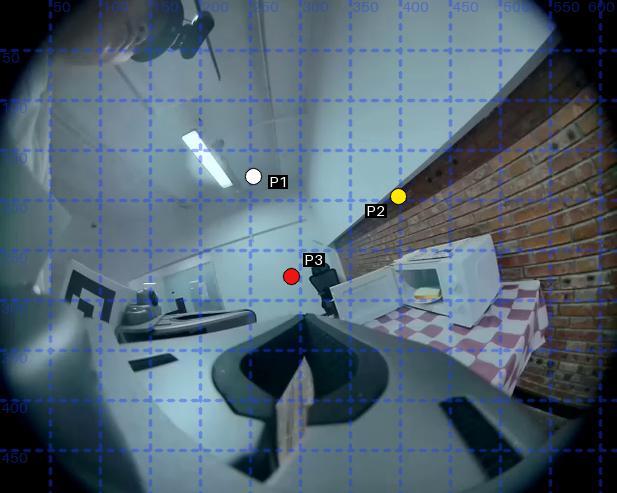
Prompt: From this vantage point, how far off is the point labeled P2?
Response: 0.96m.

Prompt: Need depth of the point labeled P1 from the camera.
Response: 2.86m.

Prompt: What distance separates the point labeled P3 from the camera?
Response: 2.99m.

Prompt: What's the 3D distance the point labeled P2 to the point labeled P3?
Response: 2.49m.

